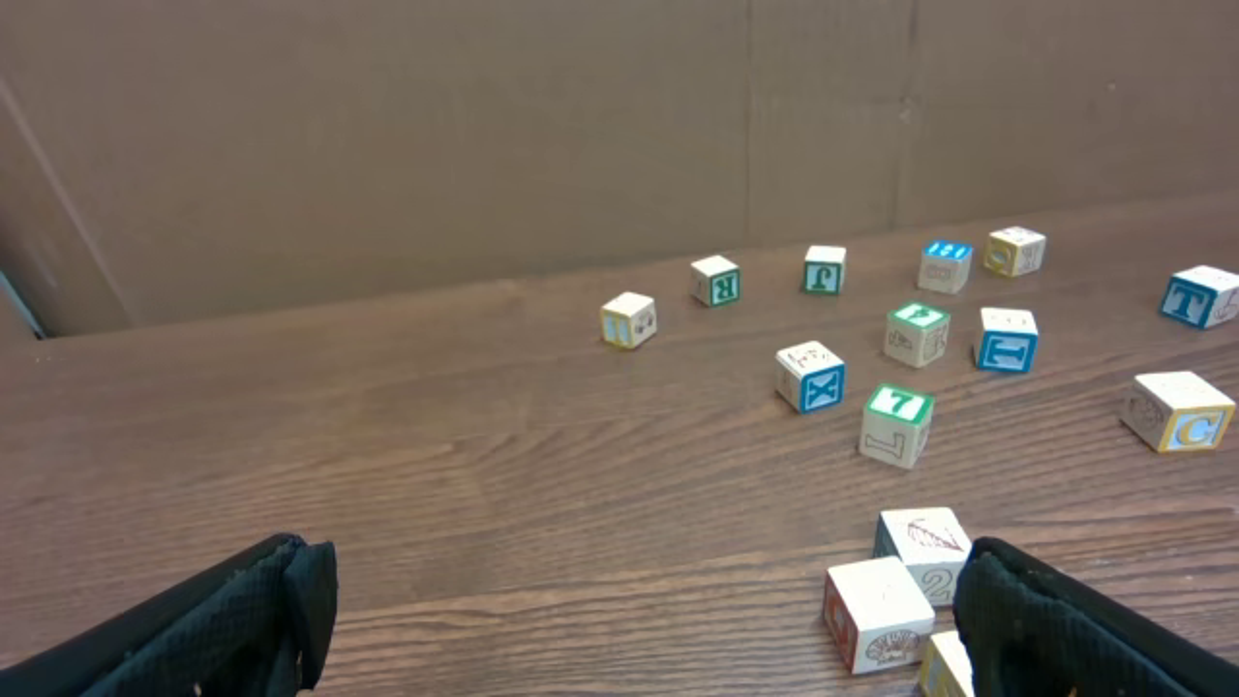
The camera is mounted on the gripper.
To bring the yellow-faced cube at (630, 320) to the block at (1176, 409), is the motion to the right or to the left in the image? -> Right.
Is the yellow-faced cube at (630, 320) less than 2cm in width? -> No.
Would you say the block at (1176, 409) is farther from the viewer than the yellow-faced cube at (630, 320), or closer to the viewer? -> Closer.
